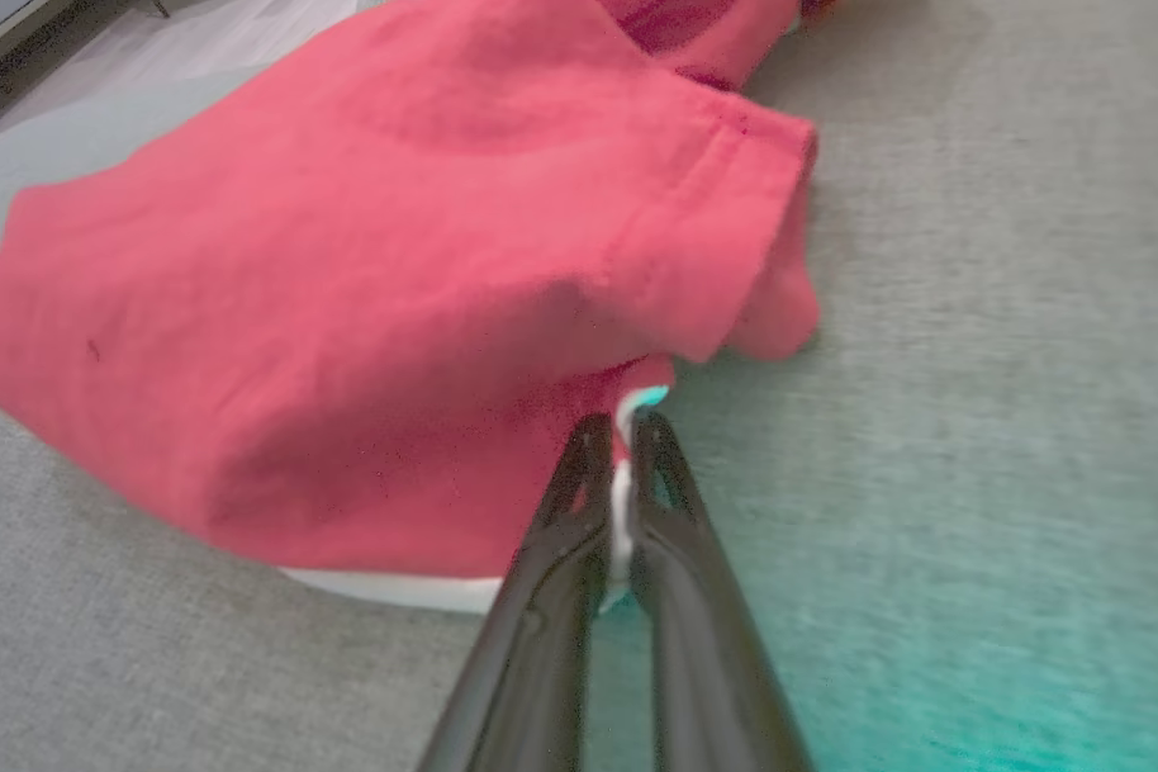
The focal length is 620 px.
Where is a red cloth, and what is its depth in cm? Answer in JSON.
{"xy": [305, 321], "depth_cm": 8.5}
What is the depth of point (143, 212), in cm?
10.7
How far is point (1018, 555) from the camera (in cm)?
8.2
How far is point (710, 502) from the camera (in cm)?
9.6
